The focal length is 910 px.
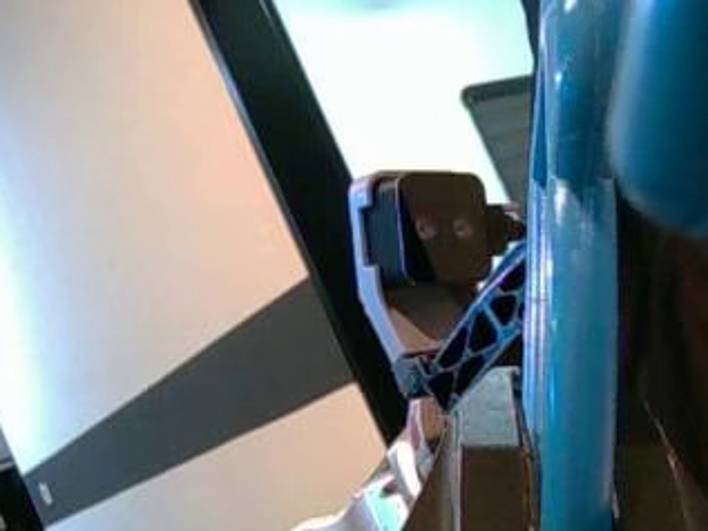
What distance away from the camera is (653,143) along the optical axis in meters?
0.071

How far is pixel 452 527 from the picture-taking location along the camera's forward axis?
0.076 meters

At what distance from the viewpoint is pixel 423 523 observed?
0.078 meters

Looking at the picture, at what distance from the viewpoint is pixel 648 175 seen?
0.072 meters

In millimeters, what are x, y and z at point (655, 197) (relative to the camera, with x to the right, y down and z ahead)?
(25, -6, 73)

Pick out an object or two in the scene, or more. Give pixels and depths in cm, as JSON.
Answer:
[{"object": "blue tube", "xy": [584, 199], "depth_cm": 7.5}]

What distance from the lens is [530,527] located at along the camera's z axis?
0.245 ft

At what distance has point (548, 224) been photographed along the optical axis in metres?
0.077

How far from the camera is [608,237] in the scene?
2.94 inches

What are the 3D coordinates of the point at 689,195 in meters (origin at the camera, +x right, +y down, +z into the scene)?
(0.027, -0.006, 0.072)

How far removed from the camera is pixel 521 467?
0.081 metres
